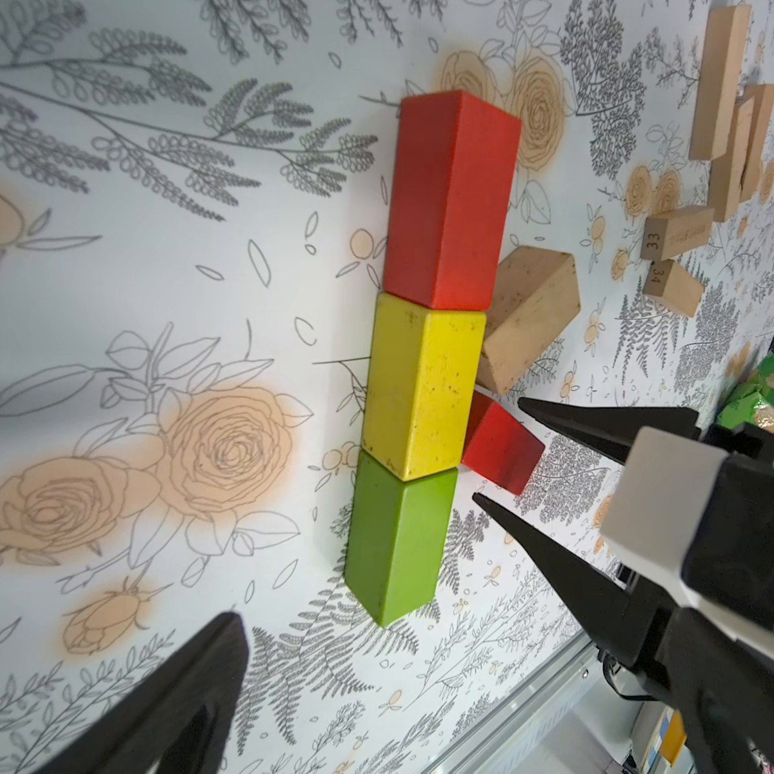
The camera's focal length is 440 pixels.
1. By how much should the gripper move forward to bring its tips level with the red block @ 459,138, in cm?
The red block @ 459,138 is 8.2 centimetres ahead.
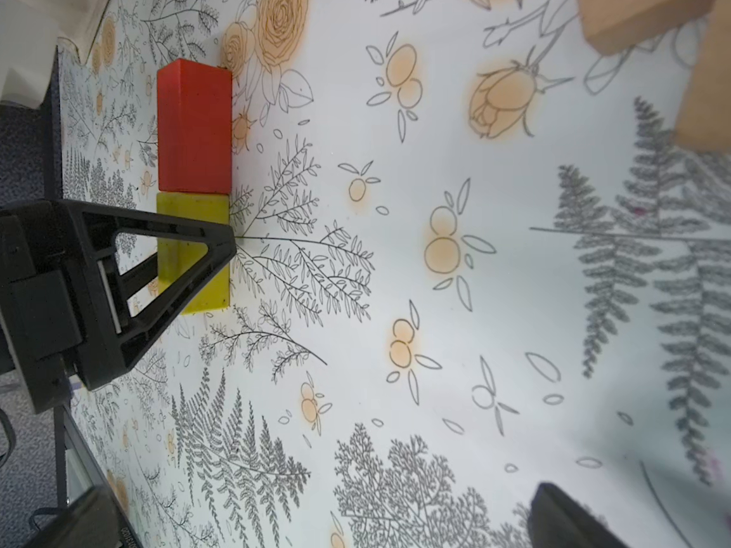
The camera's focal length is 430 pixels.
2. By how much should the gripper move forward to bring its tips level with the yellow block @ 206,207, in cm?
The yellow block @ 206,207 is 14.6 centimetres ahead.
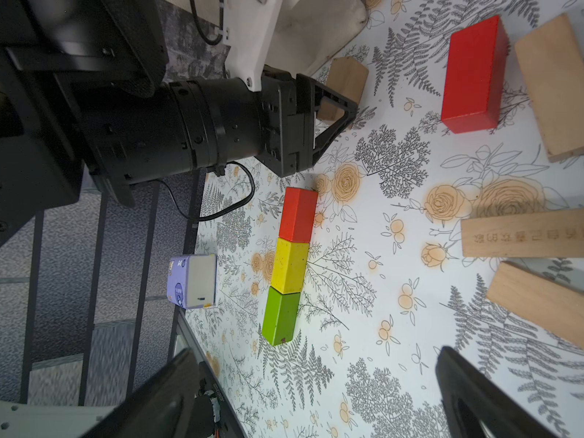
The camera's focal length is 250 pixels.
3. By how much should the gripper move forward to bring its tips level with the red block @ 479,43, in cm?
The red block @ 479,43 is 12.9 centimetres ahead.
